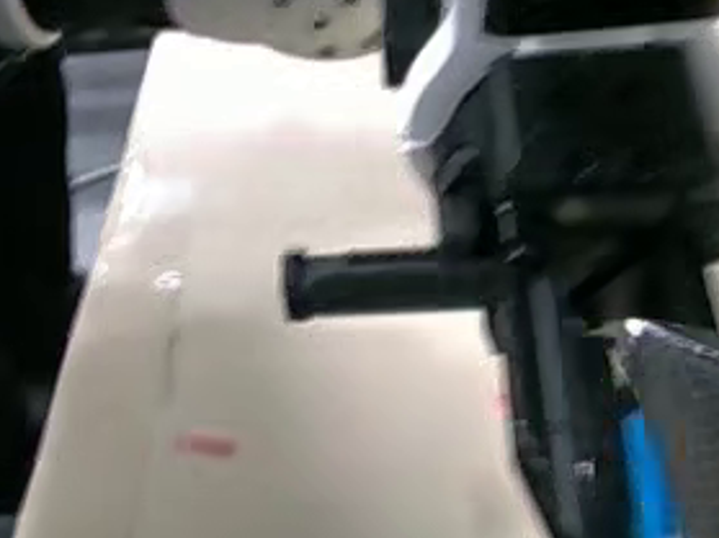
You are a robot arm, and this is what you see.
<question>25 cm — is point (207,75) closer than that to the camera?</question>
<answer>no</answer>
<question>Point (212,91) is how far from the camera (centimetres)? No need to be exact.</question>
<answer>36</answer>
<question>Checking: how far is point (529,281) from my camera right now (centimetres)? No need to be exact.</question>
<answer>18</answer>
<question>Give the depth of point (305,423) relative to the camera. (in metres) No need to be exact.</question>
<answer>0.26</answer>
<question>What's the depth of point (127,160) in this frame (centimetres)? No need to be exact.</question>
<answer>34</answer>
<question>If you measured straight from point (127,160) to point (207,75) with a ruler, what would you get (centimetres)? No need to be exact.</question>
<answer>5</answer>
